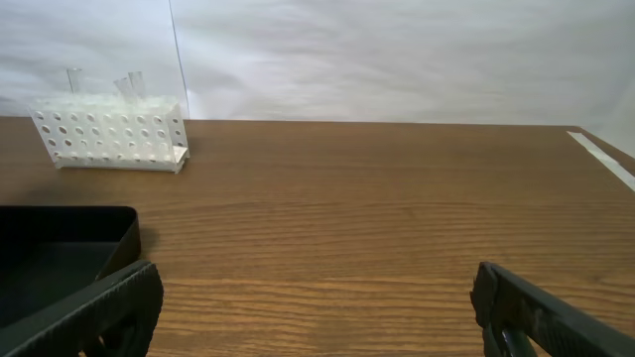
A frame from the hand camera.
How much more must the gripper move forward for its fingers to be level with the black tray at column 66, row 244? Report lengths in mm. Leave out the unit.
187
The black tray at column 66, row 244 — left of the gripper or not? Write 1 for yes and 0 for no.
1
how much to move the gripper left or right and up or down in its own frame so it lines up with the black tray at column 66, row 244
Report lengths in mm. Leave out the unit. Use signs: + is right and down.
(-264, 144)
